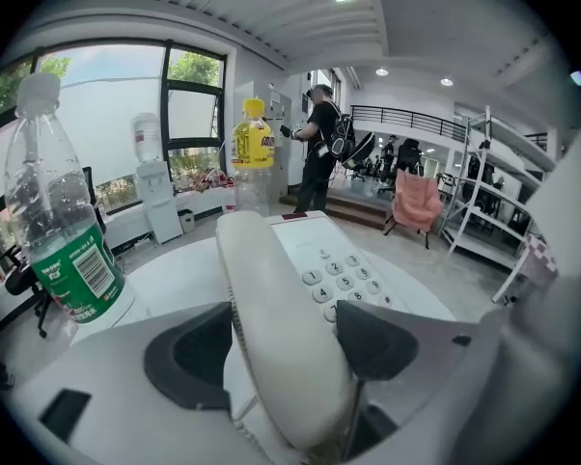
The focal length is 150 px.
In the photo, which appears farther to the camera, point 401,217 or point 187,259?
point 401,217

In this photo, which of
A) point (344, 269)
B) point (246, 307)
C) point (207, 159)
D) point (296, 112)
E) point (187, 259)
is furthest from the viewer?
point (296, 112)

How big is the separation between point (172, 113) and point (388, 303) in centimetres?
260.9

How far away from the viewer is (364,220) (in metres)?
2.050

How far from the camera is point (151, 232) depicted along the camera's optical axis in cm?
131.3

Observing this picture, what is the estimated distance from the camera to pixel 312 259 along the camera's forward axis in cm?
14.8

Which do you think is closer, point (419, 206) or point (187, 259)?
point (187, 259)

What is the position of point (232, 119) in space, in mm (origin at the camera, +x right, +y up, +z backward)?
(-868, 1715, -1755)

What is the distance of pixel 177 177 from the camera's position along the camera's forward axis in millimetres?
1654

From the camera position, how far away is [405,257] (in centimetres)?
141.4

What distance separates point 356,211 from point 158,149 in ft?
9.012

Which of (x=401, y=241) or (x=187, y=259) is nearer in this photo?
(x=187, y=259)

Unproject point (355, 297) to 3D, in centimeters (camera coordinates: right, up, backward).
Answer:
(6.0, -6.0, -12.1)

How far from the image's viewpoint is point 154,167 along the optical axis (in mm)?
1001

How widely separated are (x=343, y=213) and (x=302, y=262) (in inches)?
87.83

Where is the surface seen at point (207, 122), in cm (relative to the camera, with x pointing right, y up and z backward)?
(-128.9, 172.9, -173.0)

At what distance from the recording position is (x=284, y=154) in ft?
7.582

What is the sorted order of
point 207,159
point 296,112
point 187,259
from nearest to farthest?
point 187,259
point 207,159
point 296,112

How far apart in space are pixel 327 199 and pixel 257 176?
244.7 centimetres

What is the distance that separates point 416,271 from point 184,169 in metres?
3.164

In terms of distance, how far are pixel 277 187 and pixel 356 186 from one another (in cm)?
207.6

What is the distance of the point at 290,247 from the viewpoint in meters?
0.157

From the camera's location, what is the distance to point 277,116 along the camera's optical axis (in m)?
1.872
